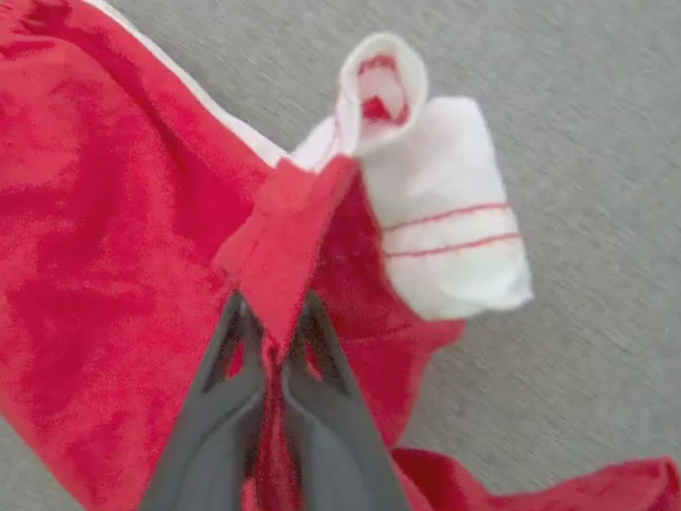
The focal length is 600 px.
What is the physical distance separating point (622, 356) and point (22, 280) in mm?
198

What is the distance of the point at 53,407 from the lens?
170mm

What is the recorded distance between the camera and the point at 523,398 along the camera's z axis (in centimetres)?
21.0

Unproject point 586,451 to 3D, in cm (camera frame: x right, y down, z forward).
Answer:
(8.0, 6.5, 20.8)

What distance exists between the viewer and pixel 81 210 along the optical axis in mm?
175

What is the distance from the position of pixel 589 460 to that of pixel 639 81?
146 mm

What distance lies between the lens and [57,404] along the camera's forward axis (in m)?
0.170

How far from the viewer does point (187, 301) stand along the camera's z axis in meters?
0.181

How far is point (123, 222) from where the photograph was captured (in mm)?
183

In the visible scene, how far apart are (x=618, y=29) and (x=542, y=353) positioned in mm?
139

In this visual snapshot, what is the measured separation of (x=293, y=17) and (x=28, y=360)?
0.162m

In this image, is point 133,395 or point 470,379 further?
point 470,379

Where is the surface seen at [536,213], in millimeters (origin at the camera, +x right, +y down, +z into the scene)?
(70, -15, 224)

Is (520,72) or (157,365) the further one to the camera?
(520,72)

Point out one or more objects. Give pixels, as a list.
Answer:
- white band (446,218)

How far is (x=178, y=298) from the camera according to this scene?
0.593 ft

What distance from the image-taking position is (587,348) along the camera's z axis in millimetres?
215
